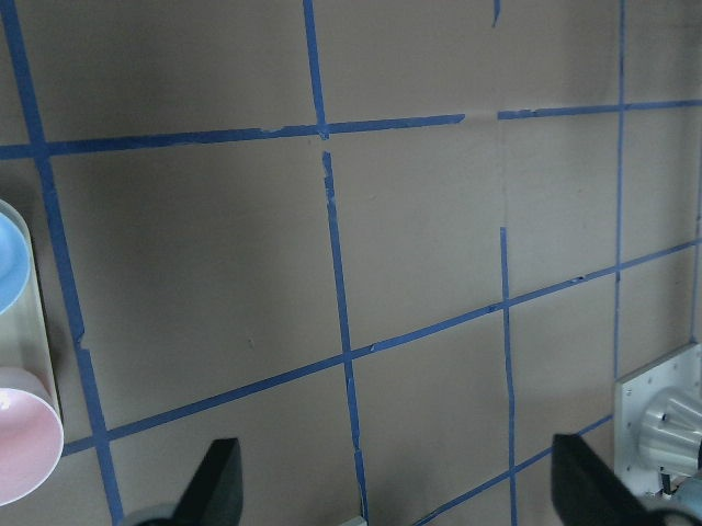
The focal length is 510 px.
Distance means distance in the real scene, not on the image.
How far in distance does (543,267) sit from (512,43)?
29.3 cm

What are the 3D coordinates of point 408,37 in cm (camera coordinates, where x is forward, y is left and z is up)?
(53.7, -5.8, 24.0)

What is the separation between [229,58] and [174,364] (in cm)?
27.5

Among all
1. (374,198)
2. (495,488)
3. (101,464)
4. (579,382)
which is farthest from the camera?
(579,382)

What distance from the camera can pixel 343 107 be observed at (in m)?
0.51

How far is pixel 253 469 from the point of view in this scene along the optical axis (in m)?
0.51

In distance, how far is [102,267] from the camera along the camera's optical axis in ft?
1.36

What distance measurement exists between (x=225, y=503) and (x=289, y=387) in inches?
15.55

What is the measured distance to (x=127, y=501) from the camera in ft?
1.47

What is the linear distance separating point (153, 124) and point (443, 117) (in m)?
0.31

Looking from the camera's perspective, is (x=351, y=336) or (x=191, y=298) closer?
(x=191, y=298)

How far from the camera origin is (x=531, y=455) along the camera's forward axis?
2.427 feet

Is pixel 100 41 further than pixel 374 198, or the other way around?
pixel 374 198

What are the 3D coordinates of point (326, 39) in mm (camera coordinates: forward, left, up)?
(489, 27, 217)

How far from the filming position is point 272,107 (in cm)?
47.0

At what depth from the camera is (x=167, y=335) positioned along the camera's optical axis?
44.8 cm

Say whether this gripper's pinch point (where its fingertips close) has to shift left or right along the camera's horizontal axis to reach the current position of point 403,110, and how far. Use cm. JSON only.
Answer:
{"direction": "right", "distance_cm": 4.0}

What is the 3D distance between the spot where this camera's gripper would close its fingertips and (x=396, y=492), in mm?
502

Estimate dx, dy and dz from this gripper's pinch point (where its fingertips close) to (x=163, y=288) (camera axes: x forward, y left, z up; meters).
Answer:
(0.281, 0.177, 0.037)

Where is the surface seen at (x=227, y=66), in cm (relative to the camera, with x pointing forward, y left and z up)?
(44.5, 11.1, 17.4)

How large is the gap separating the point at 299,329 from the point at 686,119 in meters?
0.74

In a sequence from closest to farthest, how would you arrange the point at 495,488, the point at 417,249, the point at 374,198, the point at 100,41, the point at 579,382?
1. the point at 100,41
2. the point at 374,198
3. the point at 417,249
4. the point at 495,488
5. the point at 579,382

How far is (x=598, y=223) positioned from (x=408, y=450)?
0.43m

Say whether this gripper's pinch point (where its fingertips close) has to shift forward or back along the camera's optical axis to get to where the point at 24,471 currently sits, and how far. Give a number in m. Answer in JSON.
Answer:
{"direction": "forward", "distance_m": 0.189}

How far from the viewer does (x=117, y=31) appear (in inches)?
15.67

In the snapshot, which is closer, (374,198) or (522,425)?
(374,198)

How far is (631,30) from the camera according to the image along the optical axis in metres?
0.73
